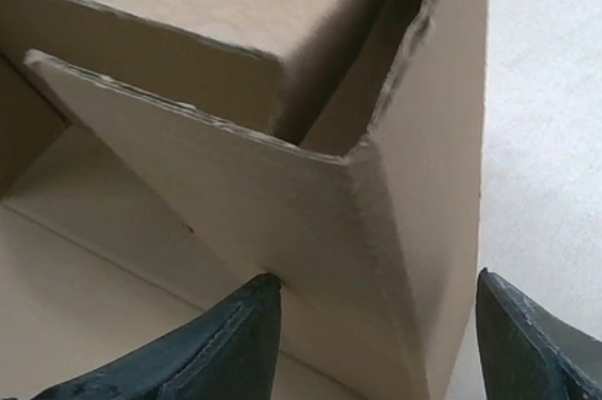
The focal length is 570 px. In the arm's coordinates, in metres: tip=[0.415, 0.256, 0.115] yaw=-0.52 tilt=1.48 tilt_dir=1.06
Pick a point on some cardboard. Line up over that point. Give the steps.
Cardboard: pixel (264, 32)
Going straight down, the gripper lands at: (375, 284)
Offset right in the image ≈ -0.003 m
Offset up in the image ≈ -0.005 m (as if seen from straight overhead; perspective puts the point's pixel above the landing spot)
Image right, in the arm's axes = (cos(yaw), sin(yaw)) = (cos(-0.52), sin(-0.52)) = (0.868, -0.497)
Image up, in the arm's axes = (-sin(yaw), cos(yaw)) = (0.497, 0.868)
Move = offset right × image right + offset up × image up = -0.003 × (0.868, -0.497) + (-0.005) × (0.497, 0.868) = (-0.005, -0.003) m
New position = tip + move = (0.415, 0.256) + (-0.005, -0.003) = (0.410, 0.253) m
Length of the move = √((-0.005)² + (-0.003)²) = 0.006 m
Already lined up (within 0.02 m)? 0.006 < 0.02, so yes
